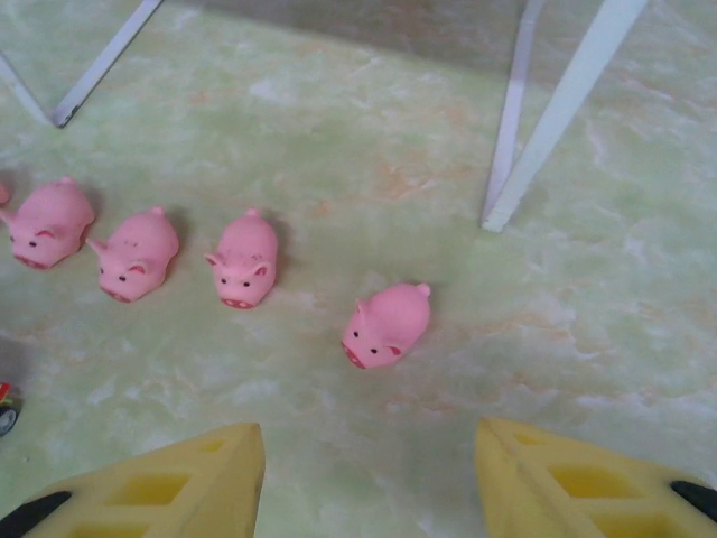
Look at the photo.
In a camera coordinate system whose z axis points into the scene, would the pink-topped blocky toy @ (136, 257) sit at a lower z than the white shelf leg @ (603, 36)? Answer in JSON.
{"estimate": "no"}
If the robot was trying to centre the white shelf leg @ (603, 36), did its aim overshoot to the right? Answer in JSON.
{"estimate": "no"}
Which way does the white shelf leg @ (603, 36) slide in the picture if it's pulled away from the pink-topped blocky toy @ (136, 257), right or left? Answer in JSON.
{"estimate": "right"}
Assuming identical actual sizes, which would cover more pixels: the pink-topped blocky toy @ (136, 257) or the white shelf leg @ (603, 36)? Answer in JSON.
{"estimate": "the white shelf leg"}
After a quarter turn clockwise of the image, which of the white shelf leg @ (603, 36) or the pink-topped blocky toy @ (136, 257) lies closer to the left edge? Answer in JSON.
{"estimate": "the pink-topped blocky toy"}
If a cursor moved straight across the picture from right to left, would it pass the pink-top toy @ (387, 324) before the pink-topped blocky toy @ (136, 257)? Answer in JSON.
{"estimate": "yes"}
